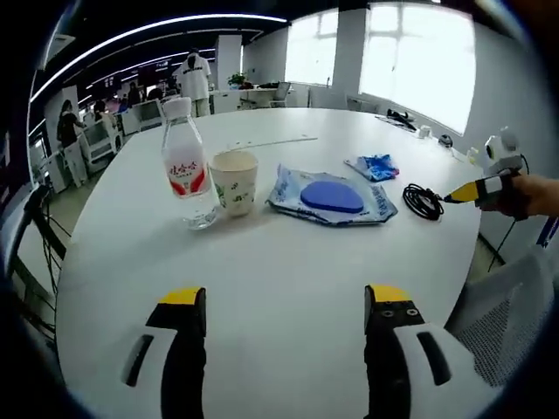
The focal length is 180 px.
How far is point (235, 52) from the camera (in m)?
4.071
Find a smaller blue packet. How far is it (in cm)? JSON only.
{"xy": [374, 166], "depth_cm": 42.4}
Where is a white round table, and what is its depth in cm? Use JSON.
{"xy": [288, 263], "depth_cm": 21.7}
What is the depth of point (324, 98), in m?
1.592
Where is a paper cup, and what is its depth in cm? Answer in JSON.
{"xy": [233, 182], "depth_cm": 22.8}
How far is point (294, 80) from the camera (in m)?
3.740
